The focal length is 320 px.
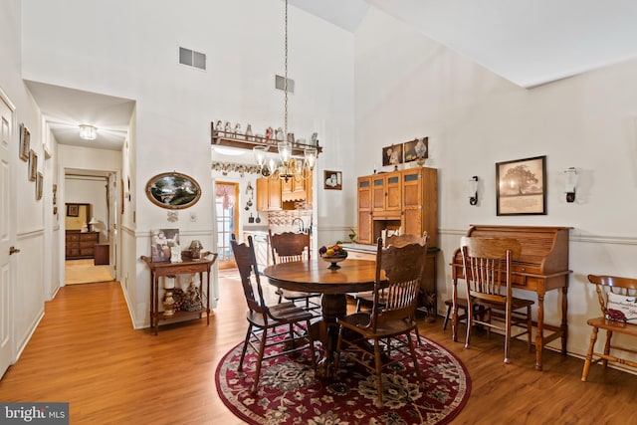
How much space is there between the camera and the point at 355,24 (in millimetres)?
5469

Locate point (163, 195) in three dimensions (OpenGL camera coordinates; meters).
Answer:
(-1.84, 0.20, -3.78)

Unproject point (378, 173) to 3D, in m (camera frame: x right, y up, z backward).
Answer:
(0.89, 0.57, -4.70)

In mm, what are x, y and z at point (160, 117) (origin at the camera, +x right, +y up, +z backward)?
(-1874, 1123, -3783)

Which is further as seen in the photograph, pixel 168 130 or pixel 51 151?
pixel 51 151

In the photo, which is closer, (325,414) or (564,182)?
(325,414)

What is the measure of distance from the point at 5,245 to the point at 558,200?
480cm

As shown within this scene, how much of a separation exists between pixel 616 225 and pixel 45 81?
542 cm

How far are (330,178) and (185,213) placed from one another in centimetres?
231

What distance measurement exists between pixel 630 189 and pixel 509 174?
38.2 inches

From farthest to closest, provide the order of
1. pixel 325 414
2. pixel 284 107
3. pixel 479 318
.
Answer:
pixel 284 107 > pixel 479 318 > pixel 325 414

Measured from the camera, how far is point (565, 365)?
2748 millimetres

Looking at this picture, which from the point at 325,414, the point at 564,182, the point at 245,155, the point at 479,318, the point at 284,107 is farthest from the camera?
the point at 245,155

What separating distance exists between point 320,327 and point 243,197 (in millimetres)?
5531

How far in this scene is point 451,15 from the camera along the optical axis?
2117mm

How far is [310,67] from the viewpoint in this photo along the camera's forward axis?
5078mm

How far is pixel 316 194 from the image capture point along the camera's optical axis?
513 centimetres

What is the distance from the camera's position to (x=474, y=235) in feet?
11.7

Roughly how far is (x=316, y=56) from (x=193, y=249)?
11.7 feet

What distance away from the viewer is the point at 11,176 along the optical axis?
2.71m

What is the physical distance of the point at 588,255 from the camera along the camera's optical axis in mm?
2852

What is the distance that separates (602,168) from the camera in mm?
2777

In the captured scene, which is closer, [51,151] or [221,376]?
[221,376]
